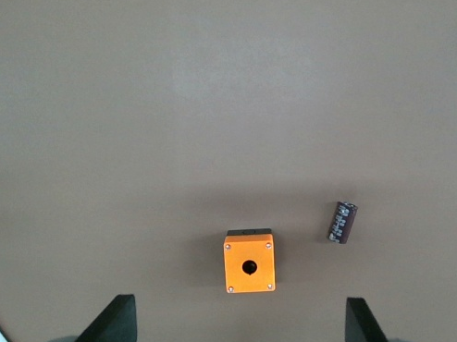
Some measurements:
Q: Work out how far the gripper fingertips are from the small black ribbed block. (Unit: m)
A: From the fingertips, the distance to the small black ribbed block comes to 0.407 m.
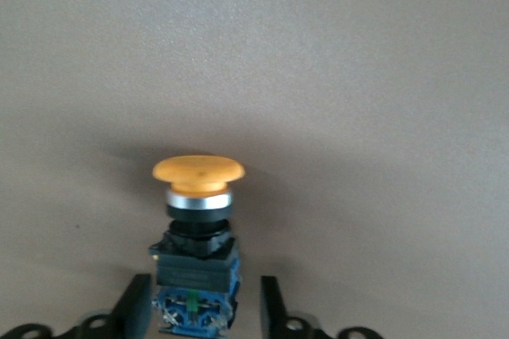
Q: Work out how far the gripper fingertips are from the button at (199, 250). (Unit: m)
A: From the fingertips, the distance to the button at (199, 250) comes to 0.031 m.
